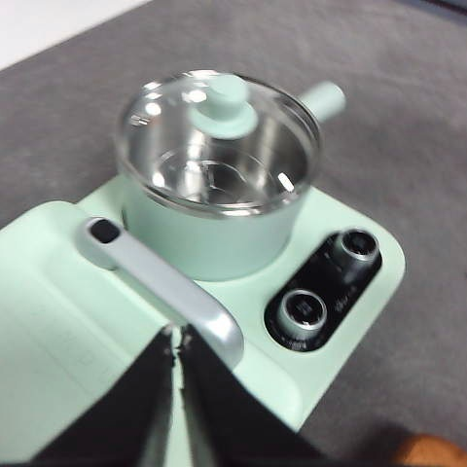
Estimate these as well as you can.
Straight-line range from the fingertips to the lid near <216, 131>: 219 mm.
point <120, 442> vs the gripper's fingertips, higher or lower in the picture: Lower.
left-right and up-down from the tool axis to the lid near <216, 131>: 27 mm to the right, 29 mm up.
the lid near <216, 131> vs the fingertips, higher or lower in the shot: Higher.
